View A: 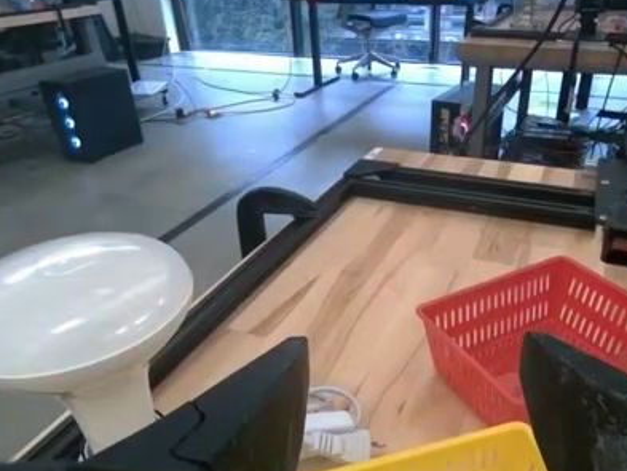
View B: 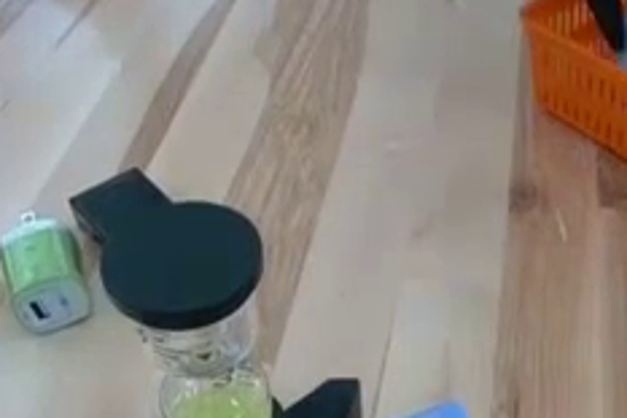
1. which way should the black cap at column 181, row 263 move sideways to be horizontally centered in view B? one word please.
Right
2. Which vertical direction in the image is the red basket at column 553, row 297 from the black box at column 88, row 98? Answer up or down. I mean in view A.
Down
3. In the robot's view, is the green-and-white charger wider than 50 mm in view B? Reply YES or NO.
NO
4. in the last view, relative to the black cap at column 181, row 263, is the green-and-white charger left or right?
Left
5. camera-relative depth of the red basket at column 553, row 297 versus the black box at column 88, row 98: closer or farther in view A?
Closer
